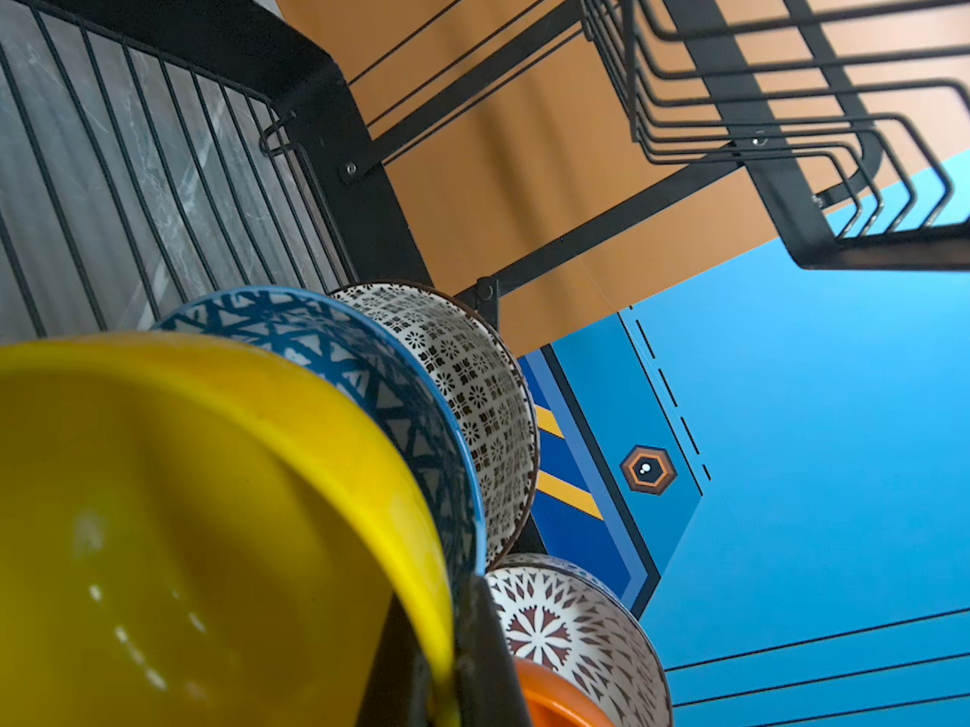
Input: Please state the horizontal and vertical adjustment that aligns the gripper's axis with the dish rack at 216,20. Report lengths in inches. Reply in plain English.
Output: You'd move 4.7 inches to the left and 3.9 inches up.
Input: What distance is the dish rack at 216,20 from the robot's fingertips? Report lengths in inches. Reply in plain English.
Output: Distance is 10.6 inches.
